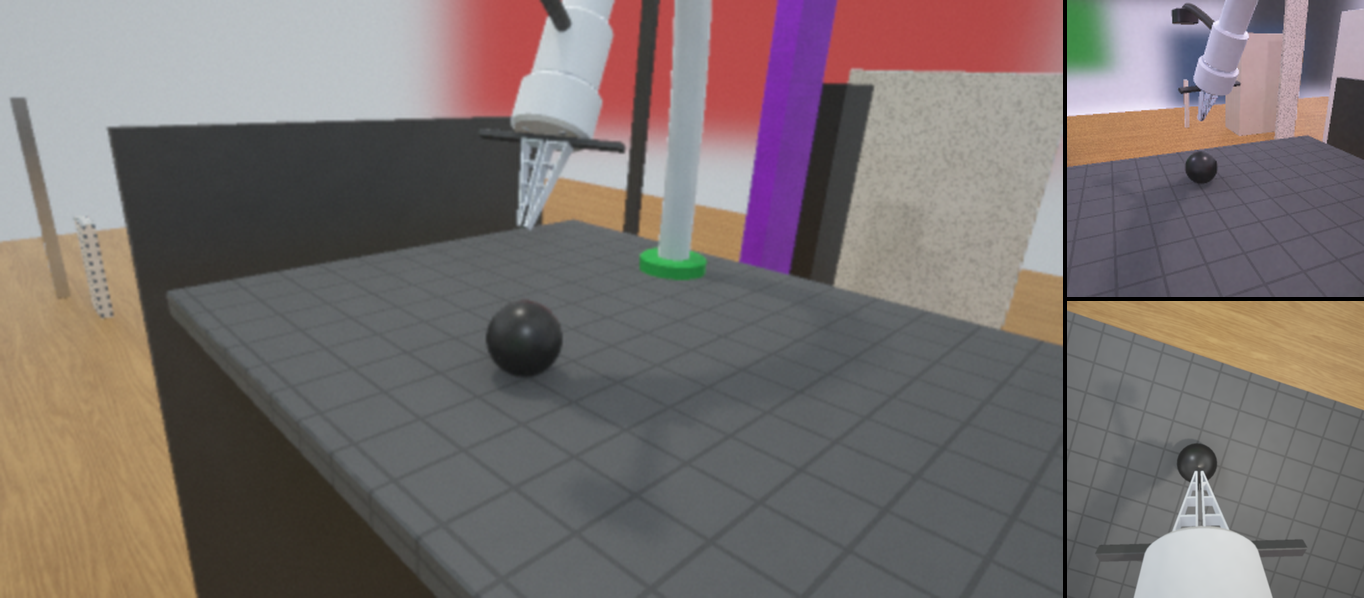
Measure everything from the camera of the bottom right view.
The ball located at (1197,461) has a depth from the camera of 23 centimeters.
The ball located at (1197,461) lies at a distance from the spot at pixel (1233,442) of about 10 centimeters.
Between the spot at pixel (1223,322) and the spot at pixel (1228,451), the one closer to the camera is the spot at pixel (1228,451).
